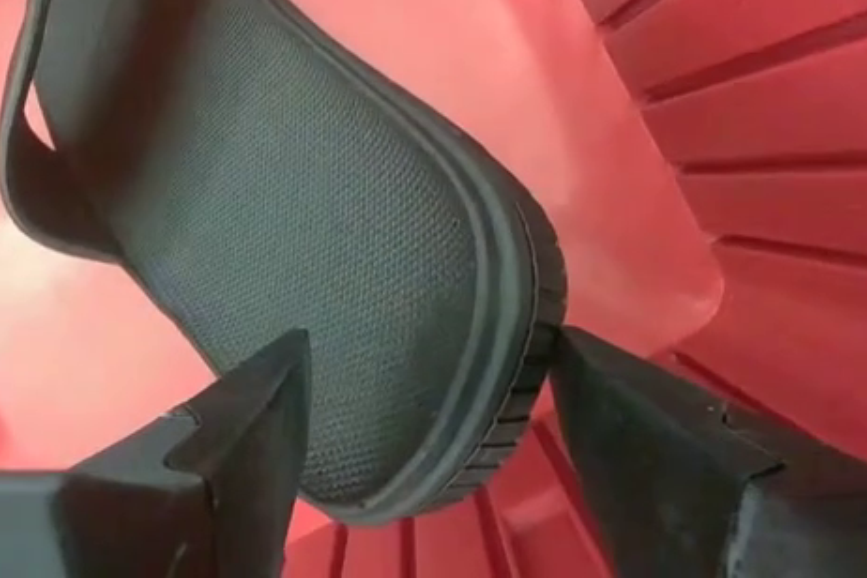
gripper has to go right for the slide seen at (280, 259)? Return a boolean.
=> False
